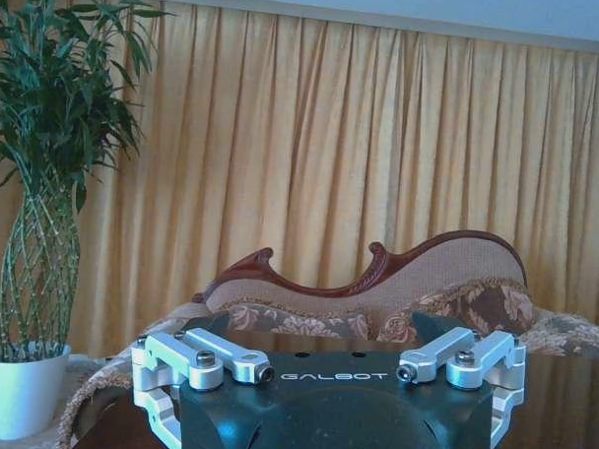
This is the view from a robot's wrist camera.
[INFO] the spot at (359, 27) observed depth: 251.1 centimetres
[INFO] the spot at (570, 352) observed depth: 135.5 centimetres
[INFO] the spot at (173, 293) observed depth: 246.4 centimetres
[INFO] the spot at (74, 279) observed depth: 184.0 centimetres
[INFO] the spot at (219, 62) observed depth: 245.7 centimetres
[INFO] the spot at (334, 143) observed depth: 250.4 centimetres
